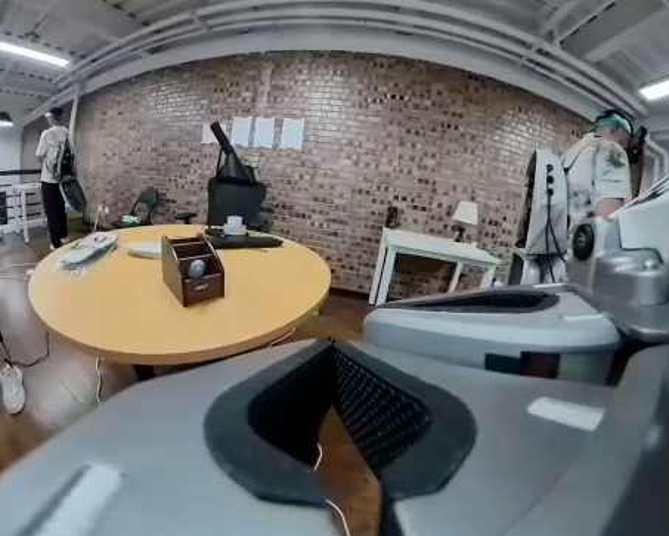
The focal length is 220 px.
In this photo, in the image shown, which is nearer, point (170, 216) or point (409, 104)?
point (409, 104)

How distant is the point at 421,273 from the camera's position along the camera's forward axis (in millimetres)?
2126

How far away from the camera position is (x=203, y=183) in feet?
6.91

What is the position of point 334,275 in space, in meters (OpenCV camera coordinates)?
(0.000, 0.075, 2.233)

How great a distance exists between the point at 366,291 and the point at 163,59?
12.446 feet

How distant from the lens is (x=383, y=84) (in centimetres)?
160.0

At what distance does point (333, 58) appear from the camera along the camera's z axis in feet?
5.11

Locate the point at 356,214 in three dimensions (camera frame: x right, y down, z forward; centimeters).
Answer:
(20.8, -49.2, 201.8)

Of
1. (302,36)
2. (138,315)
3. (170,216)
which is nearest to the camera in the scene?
(138,315)

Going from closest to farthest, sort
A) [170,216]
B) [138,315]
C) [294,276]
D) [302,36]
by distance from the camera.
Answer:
[138,315] < [294,276] < [302,36] < [170,216]

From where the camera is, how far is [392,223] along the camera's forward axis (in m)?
1.94

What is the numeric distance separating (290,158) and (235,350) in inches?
77.42

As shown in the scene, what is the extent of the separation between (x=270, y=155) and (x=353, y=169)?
82.2 centimetres

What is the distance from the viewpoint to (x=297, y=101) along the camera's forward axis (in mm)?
1736

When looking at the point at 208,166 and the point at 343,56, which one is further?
the point at 208,166

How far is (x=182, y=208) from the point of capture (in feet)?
7.32

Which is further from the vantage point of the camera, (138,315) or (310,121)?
(310,121)

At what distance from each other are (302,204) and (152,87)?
258.8 cm

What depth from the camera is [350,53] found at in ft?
5.01

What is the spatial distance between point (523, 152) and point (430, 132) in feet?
3.31

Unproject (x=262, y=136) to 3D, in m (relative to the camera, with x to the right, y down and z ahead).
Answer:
(-0.717, -1.275, 1.884)

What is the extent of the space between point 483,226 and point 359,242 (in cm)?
122.8

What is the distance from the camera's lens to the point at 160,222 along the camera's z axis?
91.49 inches
